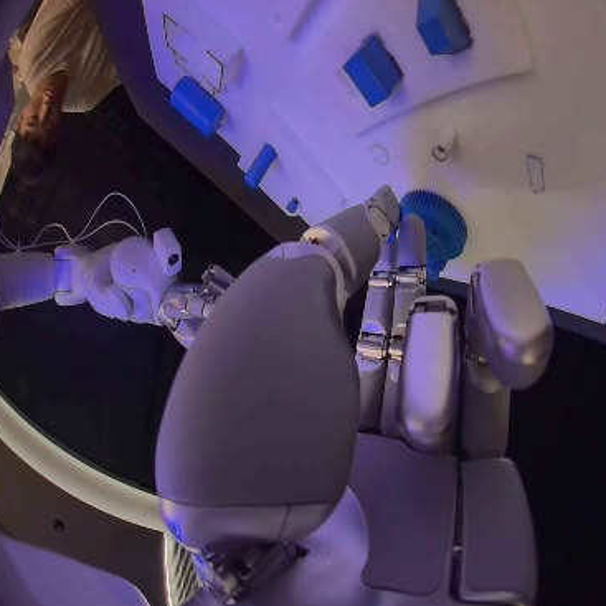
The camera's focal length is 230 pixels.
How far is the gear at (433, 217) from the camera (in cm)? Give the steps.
Physical size ≈ 4.9 cm
Endpoints: (422, 190), (450, 259)
Size in pixels = √((450 - 422)² + (259 - 190)²) = 74 px
Distance = focal length · physical size / size in pixels = 230 · 4.9 / 74 = 15.2 cm
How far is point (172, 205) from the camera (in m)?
0.609
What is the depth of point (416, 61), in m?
0.074
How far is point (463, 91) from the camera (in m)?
0.078
